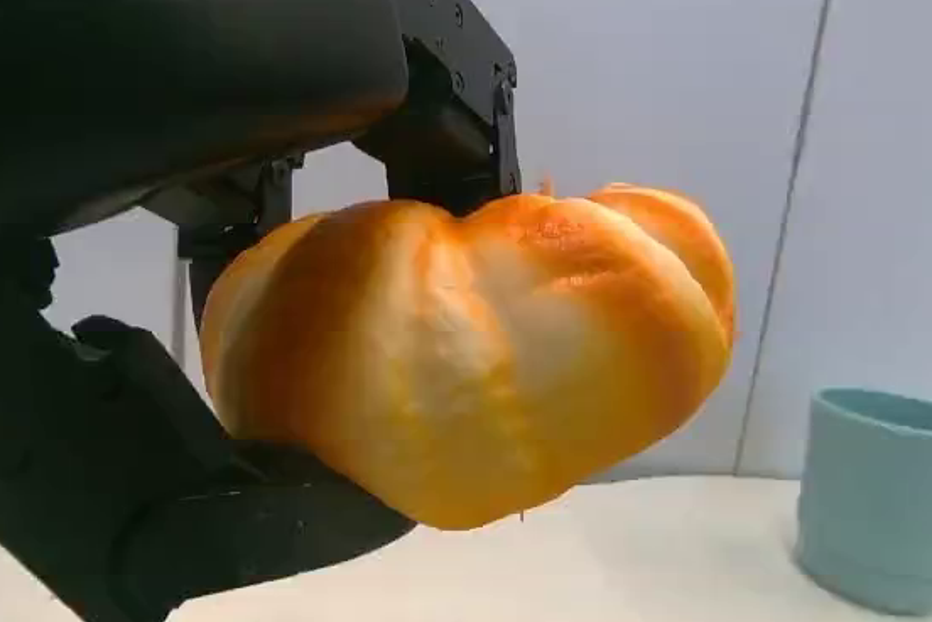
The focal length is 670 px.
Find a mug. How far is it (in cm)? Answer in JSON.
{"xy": [873, 499], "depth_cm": 31.9}
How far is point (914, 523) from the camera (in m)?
0.315
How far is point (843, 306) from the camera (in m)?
0.431
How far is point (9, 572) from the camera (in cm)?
31.8
